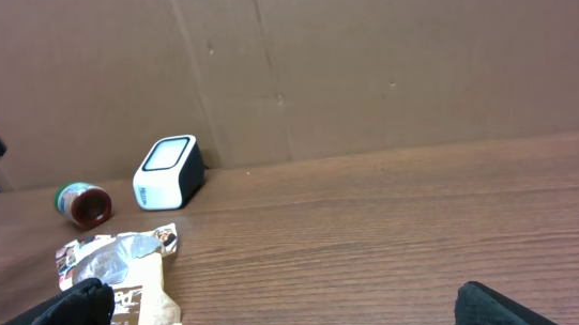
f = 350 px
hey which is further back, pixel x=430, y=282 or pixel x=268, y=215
pixel x=268, y=215

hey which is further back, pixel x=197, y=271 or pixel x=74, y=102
pixel x=74, y=102

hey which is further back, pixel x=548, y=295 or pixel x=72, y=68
pixel x=72, y=68

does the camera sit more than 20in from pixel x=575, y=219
no

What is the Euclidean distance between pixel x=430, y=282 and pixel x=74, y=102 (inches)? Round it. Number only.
29

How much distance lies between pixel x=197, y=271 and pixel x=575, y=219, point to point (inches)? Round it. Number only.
17

